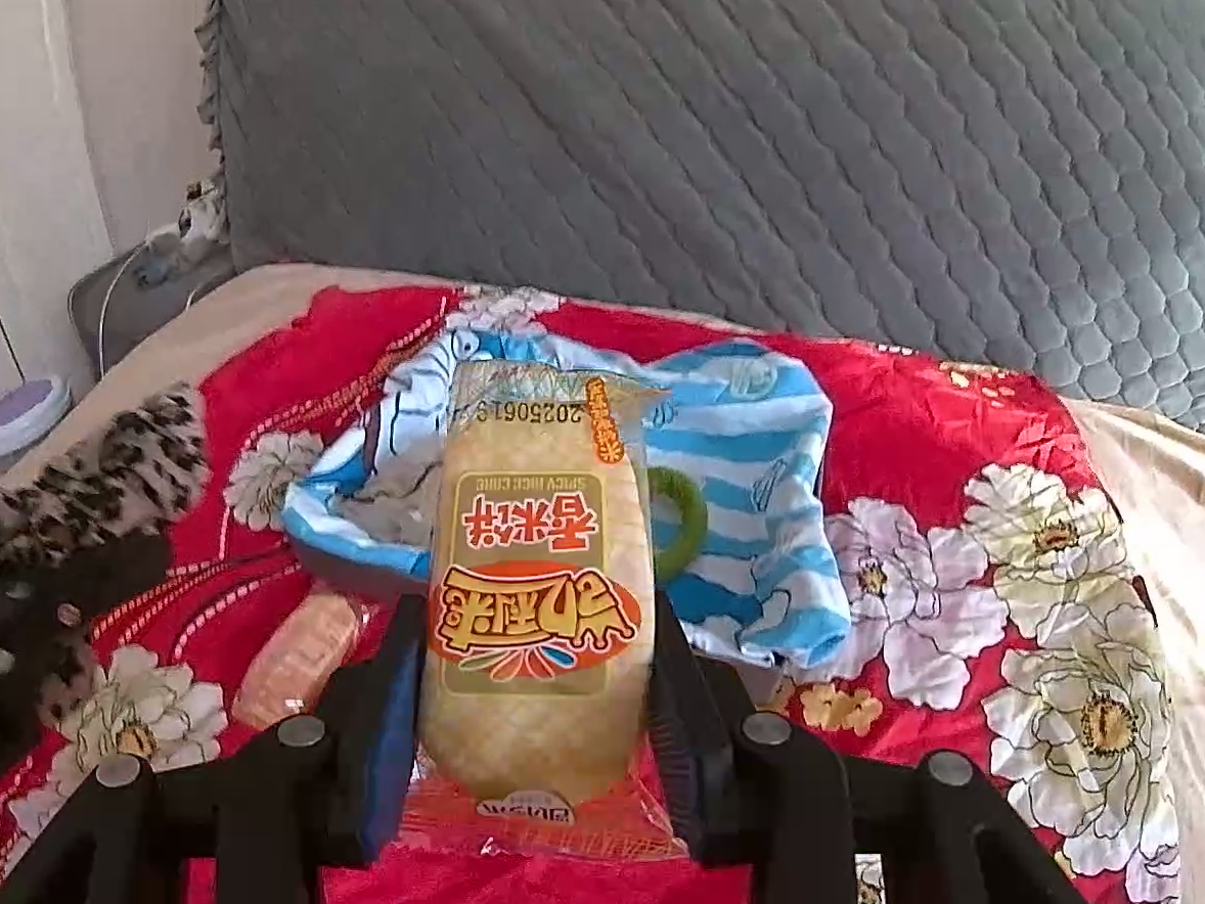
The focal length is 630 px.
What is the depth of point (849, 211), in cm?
54.8
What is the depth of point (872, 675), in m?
0.276
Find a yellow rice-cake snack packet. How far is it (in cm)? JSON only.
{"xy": [539, 584], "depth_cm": 10.3}
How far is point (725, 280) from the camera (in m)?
0.629
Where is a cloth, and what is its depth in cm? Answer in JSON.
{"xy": [744, 418], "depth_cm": 41.8}
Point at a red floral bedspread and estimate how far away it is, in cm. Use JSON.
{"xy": [1005, 630], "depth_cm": 28.4}
